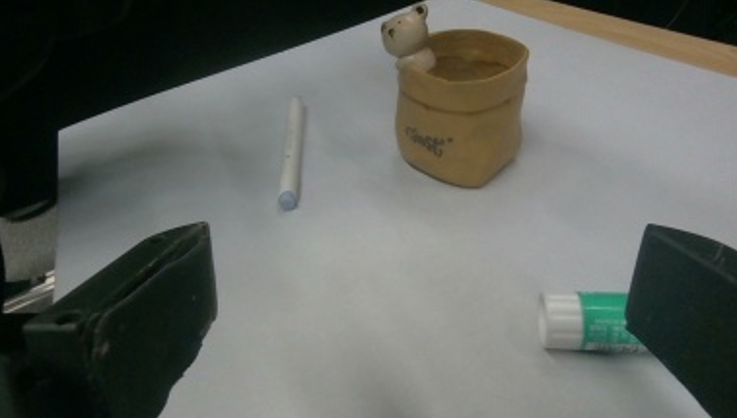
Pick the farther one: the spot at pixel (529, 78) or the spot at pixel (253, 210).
the spot at pixel (529, 78)
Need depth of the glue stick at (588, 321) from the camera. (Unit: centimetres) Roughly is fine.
17 cm
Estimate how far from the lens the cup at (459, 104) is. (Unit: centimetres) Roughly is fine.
23 cm
